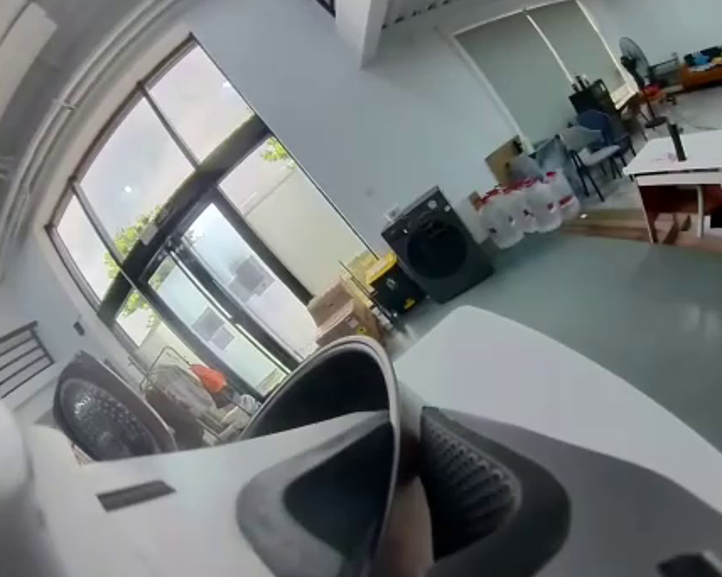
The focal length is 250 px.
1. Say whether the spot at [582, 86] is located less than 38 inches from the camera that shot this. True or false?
false
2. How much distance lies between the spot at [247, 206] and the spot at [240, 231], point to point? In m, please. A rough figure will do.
They're about 0.30 meters apart.
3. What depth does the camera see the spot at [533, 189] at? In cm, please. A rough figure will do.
About 179 centimeters.
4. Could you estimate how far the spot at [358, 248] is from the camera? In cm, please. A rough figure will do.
Around 301 centimeters.
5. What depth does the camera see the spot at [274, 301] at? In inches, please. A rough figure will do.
124 inches from the camera.
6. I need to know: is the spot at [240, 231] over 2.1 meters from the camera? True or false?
true
